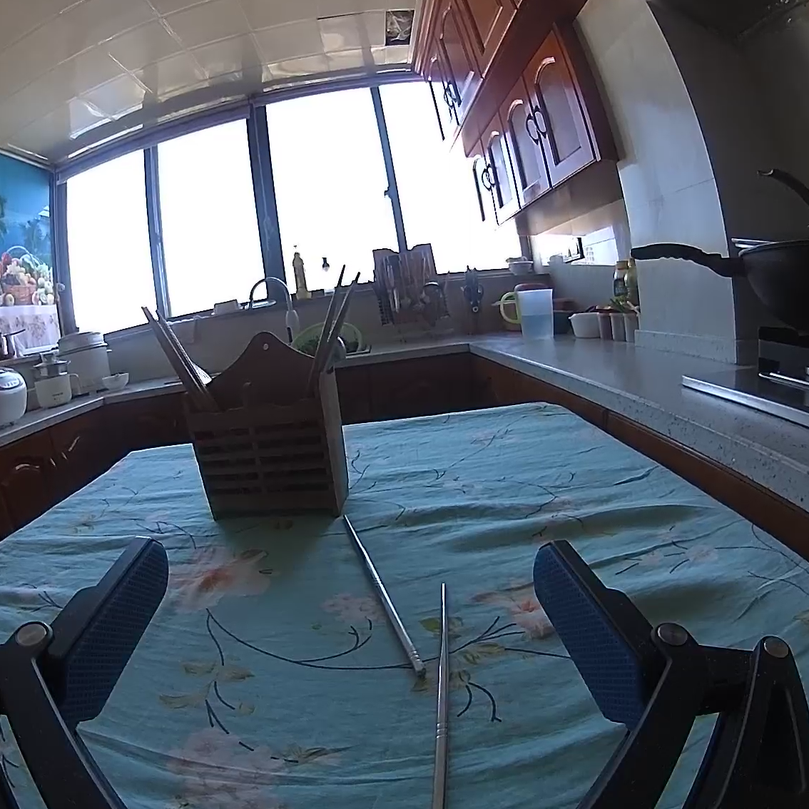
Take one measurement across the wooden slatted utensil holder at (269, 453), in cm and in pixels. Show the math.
Real span: about 19.0 cm
Edges: (253, 338), (276, 513)
Apparent span = sqrt((276 - 253)^2 + (513 - 338)^2) = 177 px
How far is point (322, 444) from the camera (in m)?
0.411
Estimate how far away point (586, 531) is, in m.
0.303
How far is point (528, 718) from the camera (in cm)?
15.6
